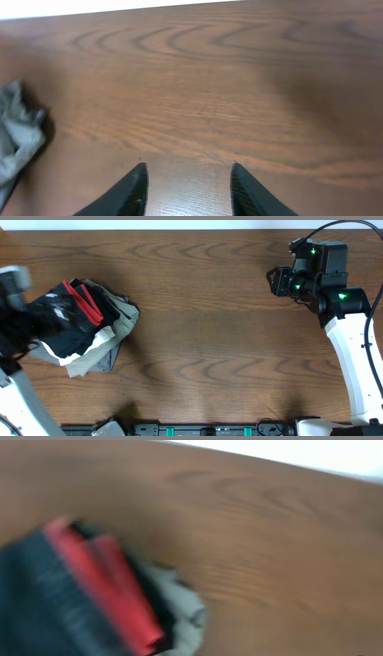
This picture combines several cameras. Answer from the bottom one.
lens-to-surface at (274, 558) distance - 22 inches
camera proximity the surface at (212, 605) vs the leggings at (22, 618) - the leggings at (22, 618)
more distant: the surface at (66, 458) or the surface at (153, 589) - the surface at (66, 458)
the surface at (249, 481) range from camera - 25 inches
